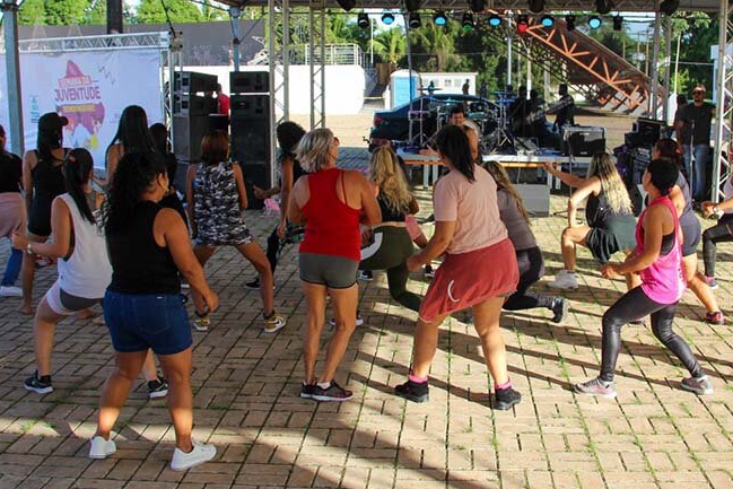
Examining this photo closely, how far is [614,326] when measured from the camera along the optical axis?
4716 mm

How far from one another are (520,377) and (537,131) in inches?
559

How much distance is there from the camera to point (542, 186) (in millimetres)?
11512

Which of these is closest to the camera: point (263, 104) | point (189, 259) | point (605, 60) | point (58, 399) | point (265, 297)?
point (189, 259)

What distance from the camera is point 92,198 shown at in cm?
467

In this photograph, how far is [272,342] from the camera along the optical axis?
19.6ft

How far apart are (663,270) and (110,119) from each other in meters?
13.0

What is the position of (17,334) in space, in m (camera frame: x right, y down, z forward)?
(-2.52, 0.65, 6.24)

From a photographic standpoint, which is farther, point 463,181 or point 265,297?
point 265,297

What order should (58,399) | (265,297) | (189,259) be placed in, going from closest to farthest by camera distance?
(189,259) < (58,399) < (265,297)

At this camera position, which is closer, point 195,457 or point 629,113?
point 195,457

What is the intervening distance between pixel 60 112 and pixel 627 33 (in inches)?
1366

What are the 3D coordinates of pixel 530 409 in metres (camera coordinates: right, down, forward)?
(0.93, 0.93, 4.78)

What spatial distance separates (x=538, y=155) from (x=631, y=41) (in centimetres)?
4498

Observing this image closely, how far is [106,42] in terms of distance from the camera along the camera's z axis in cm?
1824

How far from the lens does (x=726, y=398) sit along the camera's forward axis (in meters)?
4.88

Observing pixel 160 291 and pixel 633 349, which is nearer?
pixel 160 291

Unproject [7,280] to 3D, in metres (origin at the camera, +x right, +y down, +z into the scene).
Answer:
(-3.07, 0.30, 7.39)

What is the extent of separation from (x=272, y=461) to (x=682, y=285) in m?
2.40

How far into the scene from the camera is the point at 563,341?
237 inches

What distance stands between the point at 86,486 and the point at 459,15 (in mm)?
21071

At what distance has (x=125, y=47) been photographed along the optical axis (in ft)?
49.7

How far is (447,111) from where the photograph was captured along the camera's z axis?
16994mm
